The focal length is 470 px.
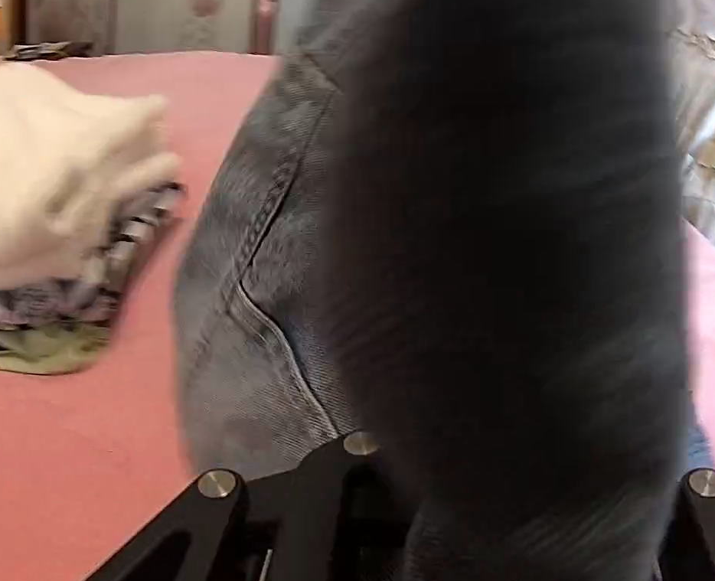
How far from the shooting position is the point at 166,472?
0.259 meters

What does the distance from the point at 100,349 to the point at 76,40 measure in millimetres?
2148

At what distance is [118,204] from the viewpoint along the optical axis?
35.5 cm

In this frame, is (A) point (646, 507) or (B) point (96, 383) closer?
(A) point (646, 507)

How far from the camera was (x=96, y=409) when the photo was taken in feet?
0.947

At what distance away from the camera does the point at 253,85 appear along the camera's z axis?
94.5cm

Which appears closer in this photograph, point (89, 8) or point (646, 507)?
point (646, 507)

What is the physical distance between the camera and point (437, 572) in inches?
2.63

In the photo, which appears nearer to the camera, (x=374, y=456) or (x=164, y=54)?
(x=374, y=456)

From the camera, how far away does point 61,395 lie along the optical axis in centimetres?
29.2

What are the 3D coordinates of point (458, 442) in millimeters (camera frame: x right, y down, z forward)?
(15, 24, 70)

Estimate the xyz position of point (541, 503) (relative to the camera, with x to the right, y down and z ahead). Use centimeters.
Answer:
(2.6, 3.3, 6.2)

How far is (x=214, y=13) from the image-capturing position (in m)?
1.708

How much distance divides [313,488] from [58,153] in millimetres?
330

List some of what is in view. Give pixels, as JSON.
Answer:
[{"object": "denim", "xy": [501, 190]}]

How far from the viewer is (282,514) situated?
70 millimetres

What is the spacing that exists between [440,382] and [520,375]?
0.012 m

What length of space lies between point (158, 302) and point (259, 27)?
1.792 m
